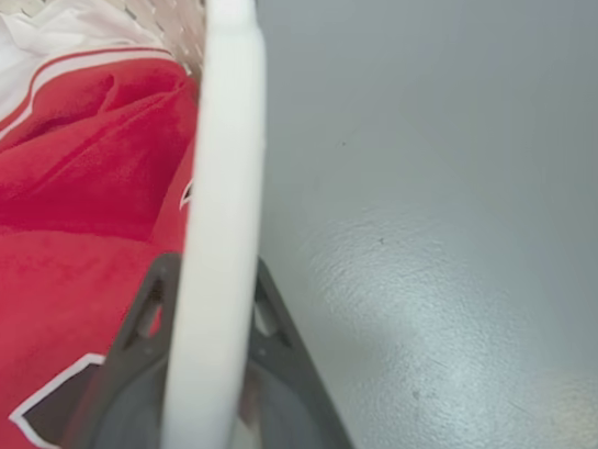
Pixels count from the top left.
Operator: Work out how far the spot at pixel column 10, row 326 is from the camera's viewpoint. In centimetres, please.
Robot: 16
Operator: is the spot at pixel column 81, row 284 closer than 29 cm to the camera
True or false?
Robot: true
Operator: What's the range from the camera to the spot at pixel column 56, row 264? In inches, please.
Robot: 7
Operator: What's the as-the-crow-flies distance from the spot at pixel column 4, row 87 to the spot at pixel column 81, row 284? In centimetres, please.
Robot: 9
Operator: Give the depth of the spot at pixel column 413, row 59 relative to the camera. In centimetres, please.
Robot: 23
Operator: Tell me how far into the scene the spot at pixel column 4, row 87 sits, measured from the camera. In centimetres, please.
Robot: 19
